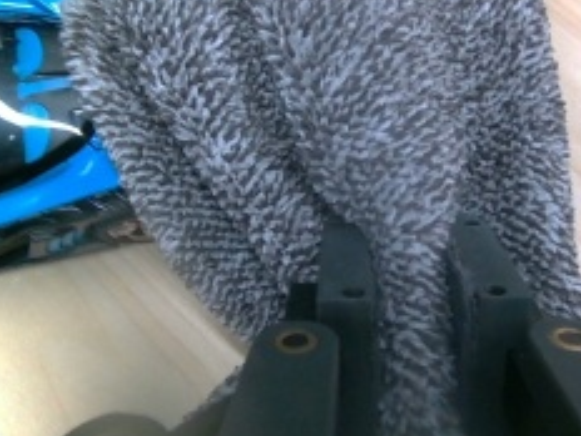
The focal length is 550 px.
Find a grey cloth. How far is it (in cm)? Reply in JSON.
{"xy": [314, 66], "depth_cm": 9.2}
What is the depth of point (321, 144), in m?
0.091
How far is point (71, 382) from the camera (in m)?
0.127
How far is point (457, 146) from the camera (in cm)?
9.6
